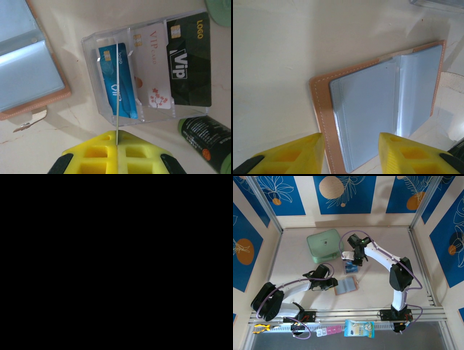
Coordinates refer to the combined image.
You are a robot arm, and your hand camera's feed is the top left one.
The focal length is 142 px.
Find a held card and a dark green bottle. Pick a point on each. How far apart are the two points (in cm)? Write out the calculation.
Held card: pixel (126, 83), depth ~ 15.1 cm
Dark green bottle: pixel (207, 145), depth ~ 16.1 cm
Gap across the image ~ 11.7 cm
Depth gap = 16.1 - 15.1 = 1.0 cm
Distance = sqrt(gap across the image**2 + depth gap**2) = sqrt(11.7**2 + 1.0**2) = 11.7 cm
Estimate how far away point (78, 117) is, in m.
0.20
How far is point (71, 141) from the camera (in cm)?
20.9
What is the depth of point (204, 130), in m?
0.17
